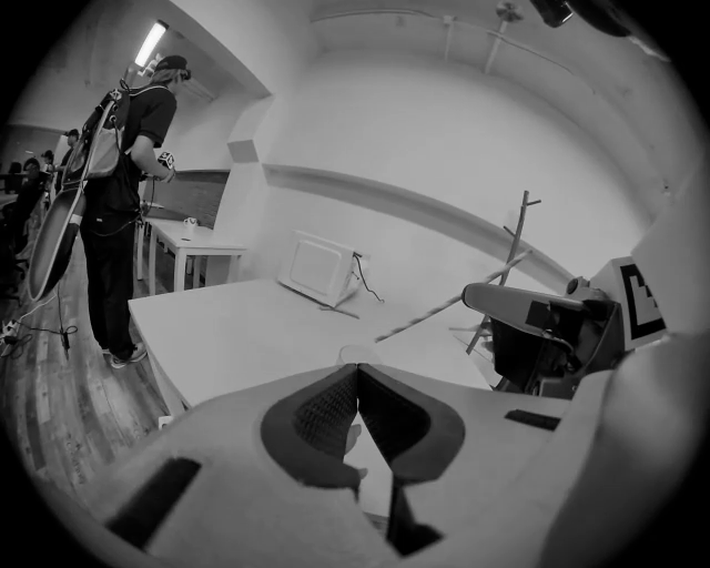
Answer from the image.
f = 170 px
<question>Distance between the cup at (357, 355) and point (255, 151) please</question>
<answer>Between the cup at (357, 355) and point (255, 151), the distance is 169 centimetres.</answer>
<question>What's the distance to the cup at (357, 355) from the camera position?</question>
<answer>The camera's distance to the cup at (357, 355) comes out to 29 centimetres.</answer>
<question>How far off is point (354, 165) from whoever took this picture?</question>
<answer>Seen from the camera, point (354, 165) lies at a depth of 100 centimetres.</answer>
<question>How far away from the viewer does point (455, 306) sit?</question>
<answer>By my estimate, point (455, 306) is 106 centimetres from the camera.</answer>
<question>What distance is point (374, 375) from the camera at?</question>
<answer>The camera is separated from point (374, 375) by 9 centimetres.</answer>
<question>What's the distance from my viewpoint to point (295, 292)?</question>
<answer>The camera sees point (295, 292) at a depth of 70 centimetres.</answer>
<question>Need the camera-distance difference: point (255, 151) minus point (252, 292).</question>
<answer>Point (255, 151) is more remote from the camera than point (252, 292) by 52 centimetres.</answer>
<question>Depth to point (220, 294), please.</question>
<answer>The camera sees point (220, 294) at a depth of 44 centimetres.</answer>
